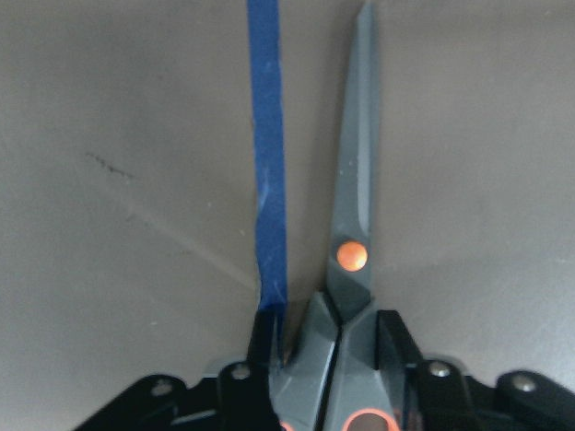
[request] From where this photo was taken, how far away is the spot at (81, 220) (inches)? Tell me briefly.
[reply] The spot at (81, 220) sits 5.7 inches from the camera.
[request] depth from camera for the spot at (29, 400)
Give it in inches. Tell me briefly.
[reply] The depth at the spot at (29, 400) is 6.0 inches.
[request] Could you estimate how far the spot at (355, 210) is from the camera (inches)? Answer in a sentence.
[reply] In camera coordinates, the spot at (355, 210) has a depth of 5.7 inches.
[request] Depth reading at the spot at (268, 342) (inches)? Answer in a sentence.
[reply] From the viewpoint of this photo, the spot at (268, 342) is 5.3 inches away.
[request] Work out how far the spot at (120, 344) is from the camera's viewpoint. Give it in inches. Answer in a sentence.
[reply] The range from the camera to the spot at (120, 344) is 5.9 inches.
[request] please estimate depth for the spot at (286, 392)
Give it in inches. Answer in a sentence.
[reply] The camera sees the spot at (286, 392) at a depth of 5.9 inches.
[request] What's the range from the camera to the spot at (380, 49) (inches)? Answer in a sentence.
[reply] Seen from the camera, the spot at (380, 49) lies at a depth of 5.5 inches.
